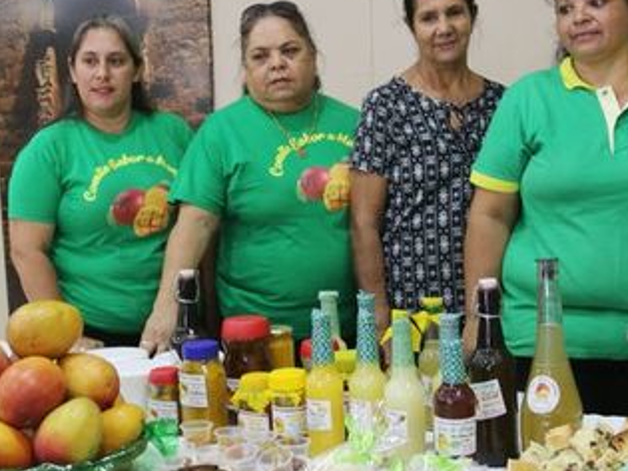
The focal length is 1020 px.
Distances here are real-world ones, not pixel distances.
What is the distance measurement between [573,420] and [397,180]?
3.51ft

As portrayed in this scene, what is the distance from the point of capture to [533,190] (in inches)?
82.6

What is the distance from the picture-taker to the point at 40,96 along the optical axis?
3.83 meters

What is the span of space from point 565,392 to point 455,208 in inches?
40.4

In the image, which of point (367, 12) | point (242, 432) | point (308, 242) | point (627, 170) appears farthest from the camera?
point (367, 12)

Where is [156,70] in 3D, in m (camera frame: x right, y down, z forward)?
(-0.54, -0.57, 3.54)

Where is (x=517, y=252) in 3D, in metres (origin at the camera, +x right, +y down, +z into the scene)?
(0.43, 0.04, 2.15)

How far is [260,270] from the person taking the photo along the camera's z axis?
2470 millimetres

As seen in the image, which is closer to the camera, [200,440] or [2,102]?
[200,440]

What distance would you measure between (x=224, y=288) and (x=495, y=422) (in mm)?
1323

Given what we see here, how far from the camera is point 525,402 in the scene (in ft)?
4.47

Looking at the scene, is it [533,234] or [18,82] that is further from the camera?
[18,82]

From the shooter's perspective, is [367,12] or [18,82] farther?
[18,82]

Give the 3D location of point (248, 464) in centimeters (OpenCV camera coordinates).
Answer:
(-9, 30, 134)

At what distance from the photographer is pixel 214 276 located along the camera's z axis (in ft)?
8.41

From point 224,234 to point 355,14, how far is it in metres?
1.02

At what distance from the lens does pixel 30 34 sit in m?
3.84

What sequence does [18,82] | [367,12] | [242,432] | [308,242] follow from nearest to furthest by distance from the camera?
[242,432], [308,242], [367,12], [18,82]

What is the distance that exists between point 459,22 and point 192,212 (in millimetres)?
761

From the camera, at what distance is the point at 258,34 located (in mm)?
2396

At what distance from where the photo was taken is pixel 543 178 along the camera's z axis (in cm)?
208

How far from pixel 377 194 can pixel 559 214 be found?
0.46 m

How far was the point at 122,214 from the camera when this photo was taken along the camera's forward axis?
256 cm
